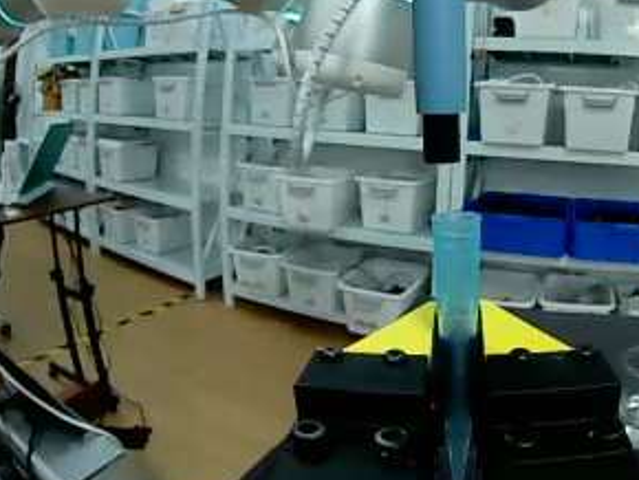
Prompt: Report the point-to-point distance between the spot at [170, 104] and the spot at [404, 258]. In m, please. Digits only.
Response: 1.54

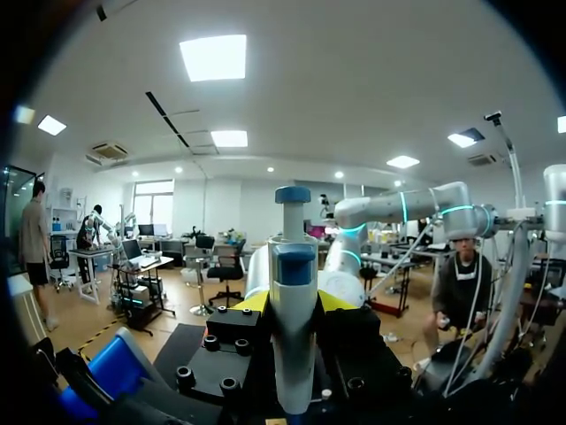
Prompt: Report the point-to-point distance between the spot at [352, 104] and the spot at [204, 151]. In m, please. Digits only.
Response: 2.89

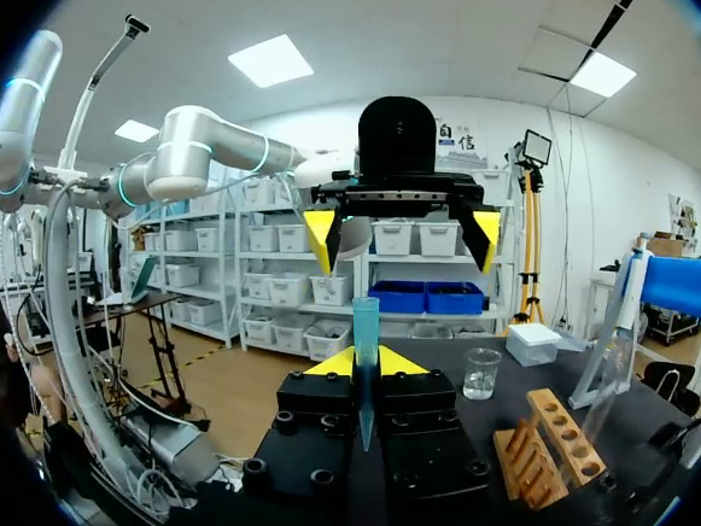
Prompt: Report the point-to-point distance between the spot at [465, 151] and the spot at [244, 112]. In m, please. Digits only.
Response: 2.58

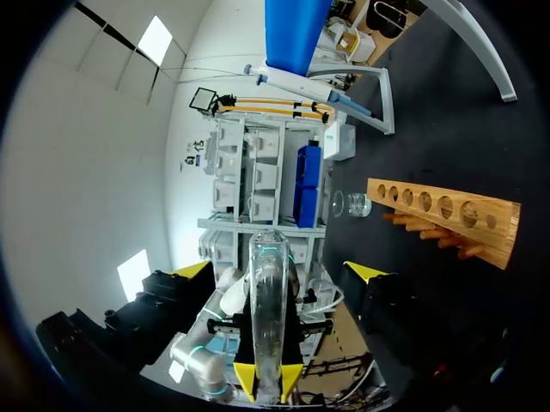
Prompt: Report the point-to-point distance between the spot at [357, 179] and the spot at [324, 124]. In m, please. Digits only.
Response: 1.48

